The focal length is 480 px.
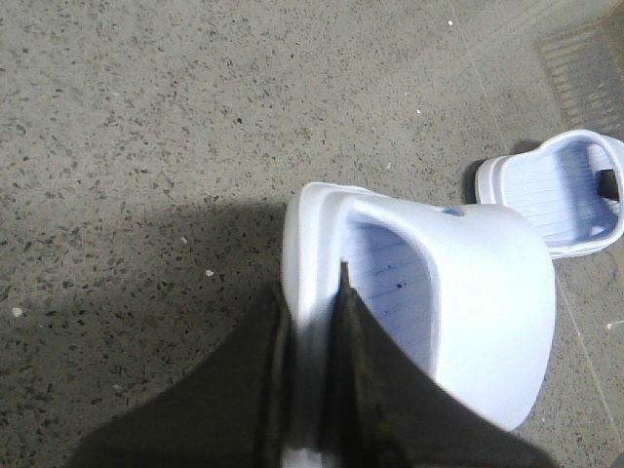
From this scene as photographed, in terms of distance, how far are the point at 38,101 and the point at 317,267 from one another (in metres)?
0.140

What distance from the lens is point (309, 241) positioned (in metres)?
0.127

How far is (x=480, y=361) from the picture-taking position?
16.3cm

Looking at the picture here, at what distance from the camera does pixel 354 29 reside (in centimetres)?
33.3

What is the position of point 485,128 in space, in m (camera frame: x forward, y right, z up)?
(0.398, 0.143, 0.070)

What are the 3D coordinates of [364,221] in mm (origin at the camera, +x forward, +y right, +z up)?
(153, 17, -3)

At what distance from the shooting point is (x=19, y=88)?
7.34 inches

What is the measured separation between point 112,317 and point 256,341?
111 mm

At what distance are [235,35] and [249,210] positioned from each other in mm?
102

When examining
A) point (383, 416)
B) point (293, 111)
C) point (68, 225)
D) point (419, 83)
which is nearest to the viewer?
point (383, 416)

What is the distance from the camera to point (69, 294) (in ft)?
0.569

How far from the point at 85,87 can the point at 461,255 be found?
0.544ft

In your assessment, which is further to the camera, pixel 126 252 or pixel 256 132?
pixel 256 132

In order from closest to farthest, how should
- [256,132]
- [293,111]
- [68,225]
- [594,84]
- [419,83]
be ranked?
[68,225]
[256,132]
[293,111]
[419,83]
[594,84]

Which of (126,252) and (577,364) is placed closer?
(126,252)

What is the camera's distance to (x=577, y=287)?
0.404 m

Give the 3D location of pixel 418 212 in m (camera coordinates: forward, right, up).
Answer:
(0.164, 0.036, 0.000)

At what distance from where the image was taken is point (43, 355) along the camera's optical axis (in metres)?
0.163

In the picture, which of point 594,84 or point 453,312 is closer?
point 453,312

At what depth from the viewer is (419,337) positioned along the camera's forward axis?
0.161 m

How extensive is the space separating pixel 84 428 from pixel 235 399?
0.408 ft

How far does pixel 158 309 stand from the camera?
0.191 metres

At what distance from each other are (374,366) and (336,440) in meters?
0.022
